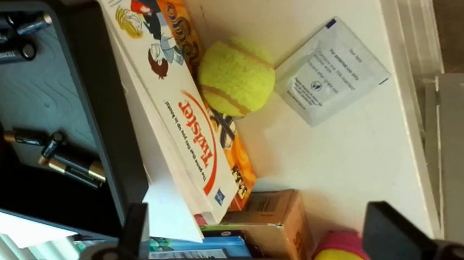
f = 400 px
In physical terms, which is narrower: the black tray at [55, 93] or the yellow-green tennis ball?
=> the yellow-green tennis ball
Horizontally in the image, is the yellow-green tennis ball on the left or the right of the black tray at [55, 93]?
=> right
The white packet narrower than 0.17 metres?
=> yes
